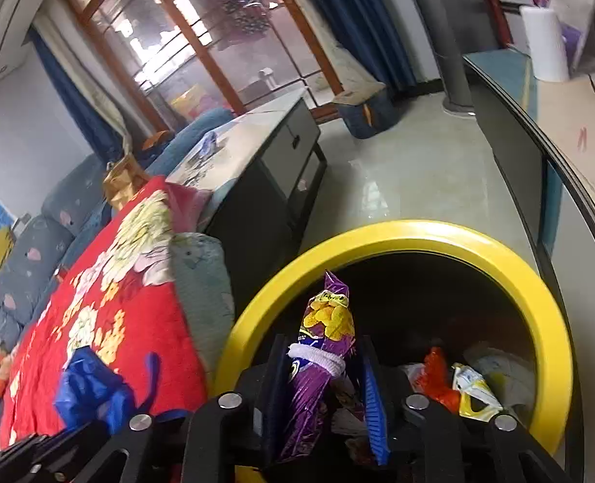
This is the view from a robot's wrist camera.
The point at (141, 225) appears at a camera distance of 43 centimetres.
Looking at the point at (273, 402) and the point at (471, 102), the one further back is the point at (471, 102).
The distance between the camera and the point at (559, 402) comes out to 10 centimetres.
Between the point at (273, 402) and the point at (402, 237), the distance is 21 centimetres.
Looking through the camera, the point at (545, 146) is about 35 centimetres away.
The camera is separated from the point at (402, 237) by 25 centimetres.
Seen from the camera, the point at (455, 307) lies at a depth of 25 centimetres.
